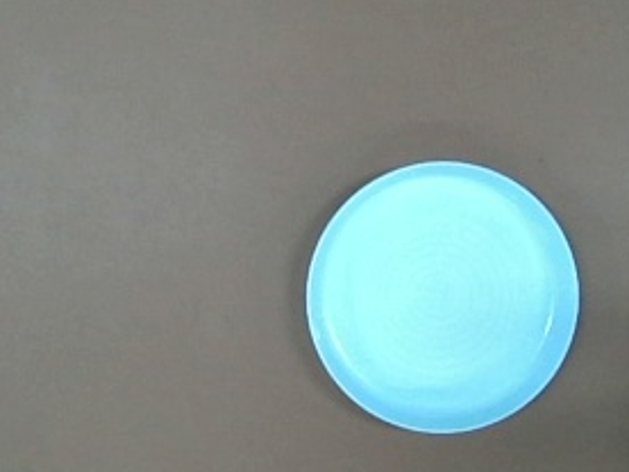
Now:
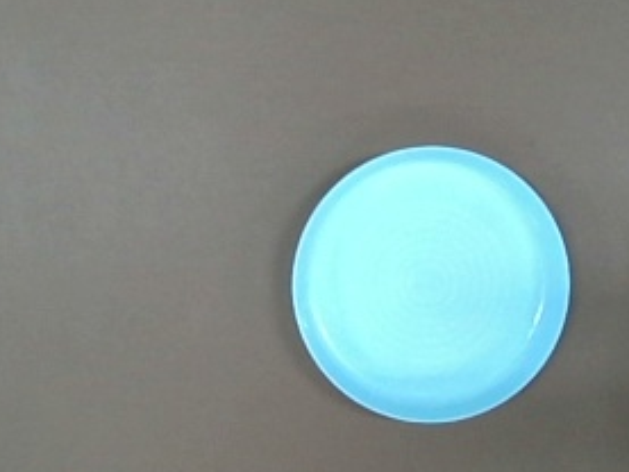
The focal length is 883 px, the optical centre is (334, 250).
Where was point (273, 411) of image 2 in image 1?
[286, 421]
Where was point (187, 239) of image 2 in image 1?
[203, 251]
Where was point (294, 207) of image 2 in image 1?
[308, 220]
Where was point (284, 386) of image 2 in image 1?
[298, 396]
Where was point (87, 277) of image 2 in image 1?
[105, 288]
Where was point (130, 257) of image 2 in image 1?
[148, 268]
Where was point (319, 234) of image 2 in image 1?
[333, 247]
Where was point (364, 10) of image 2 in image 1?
[378, 28]
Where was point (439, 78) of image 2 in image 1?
[451, 95]
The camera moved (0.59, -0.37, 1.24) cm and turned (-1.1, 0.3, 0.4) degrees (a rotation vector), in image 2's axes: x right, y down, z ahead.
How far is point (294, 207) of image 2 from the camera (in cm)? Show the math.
In image 1: (308, 220)
Lens distortion: small
With the camera's turn undone = (308, 220) rotated by (1.1, -0.3, -0.4) degrees = (303, 203)
Parallax in x = 303 - 294 = 9 px, too small to triangulate
Depth by eye ≈ 60.6 cm
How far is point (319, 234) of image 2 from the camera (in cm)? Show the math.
In image 1: (333, 247)
Lens distortion: small
With the camera's turn undone = (333, 247) rotated by (1.1, -0.3, -0.4) degrees = (328, 230)
Parallax in x = 328 - 319 = 9 px, too small to triangulate
Depth by eye ≈ 59.6 cm
